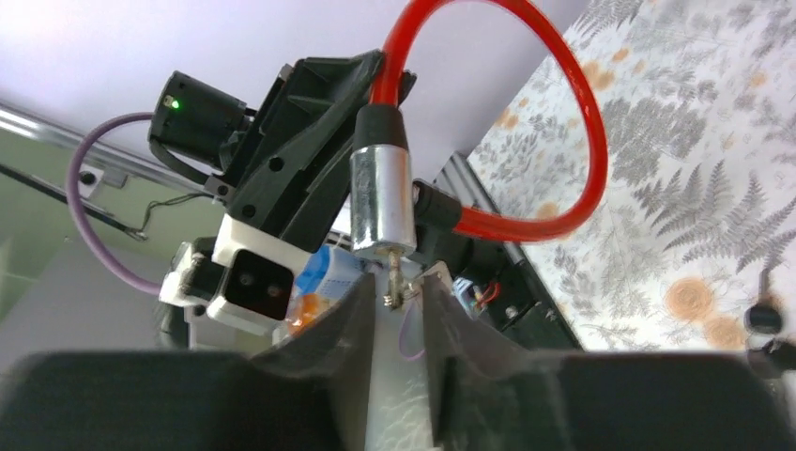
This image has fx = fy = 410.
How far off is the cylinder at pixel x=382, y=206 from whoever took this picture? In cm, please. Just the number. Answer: 13.9
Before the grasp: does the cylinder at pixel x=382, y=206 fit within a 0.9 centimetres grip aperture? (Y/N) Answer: N
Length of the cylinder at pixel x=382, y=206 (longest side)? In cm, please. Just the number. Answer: 4.2
